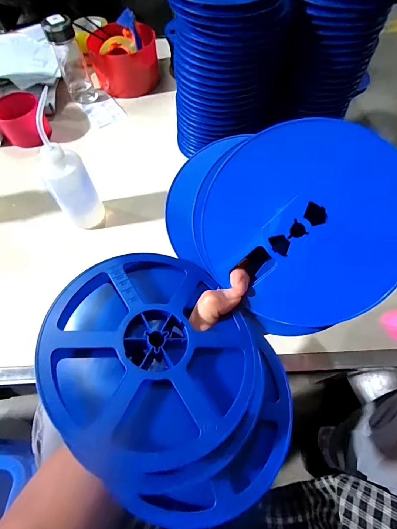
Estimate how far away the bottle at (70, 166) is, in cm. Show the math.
Edge pixels: (38, 101), (98, 227)
Physical span: about 23.2 cm
Apparent span = sqrt((98 - 38)^2 + (227 - 101)^2) = 140 px
Focal length: about 290 px
Distance from the camera = focal length * physical span / apparent span = 290 * 23.2 / 140 = 48.1 cm
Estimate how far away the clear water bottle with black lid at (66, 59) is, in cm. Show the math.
Edge pixels: (53, 15), (88, 104)
Physical span: about 23.7 cm
Apparent span = sqrt((88 - 53)^2 + (104 - 15)^2) = 96 px
Distance from the camera = focal length * physical span / apparent span = 290 * 23.7 / 96 = 71.6 cm
